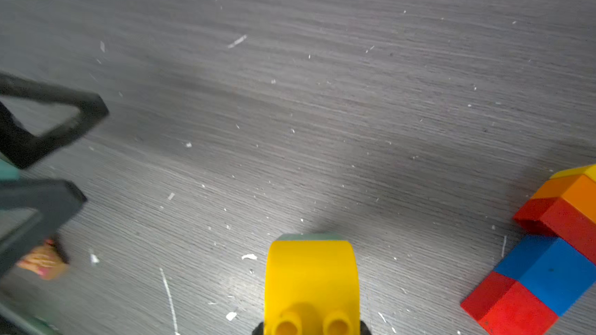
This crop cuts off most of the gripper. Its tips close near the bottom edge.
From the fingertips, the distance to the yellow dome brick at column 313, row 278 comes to 3.0 cm.
